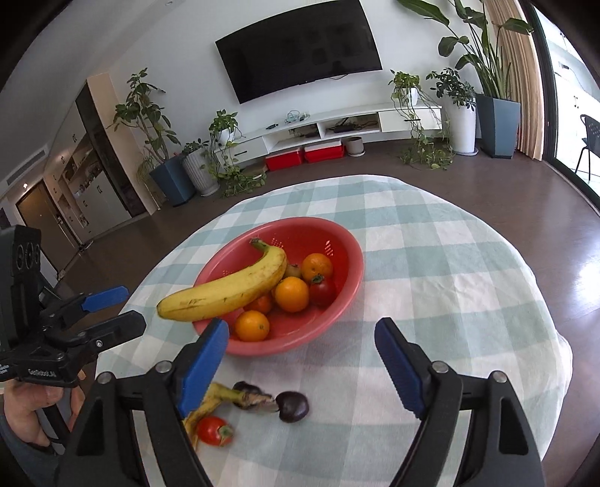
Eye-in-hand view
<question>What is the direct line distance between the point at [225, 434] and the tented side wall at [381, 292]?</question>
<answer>I'd need a view that shows the tented side wall, and this one doesn't.</answer>
<question>Checking: how far is the point at [431, 117] from the point at [371, 380]?</question>
<answer>74.6 in</answer>
<question>How far apart, point to point, are the red plastic colander bowl at [317, 323] and the point at [312, 75]?</question>
<answer>83.0 in</answer>
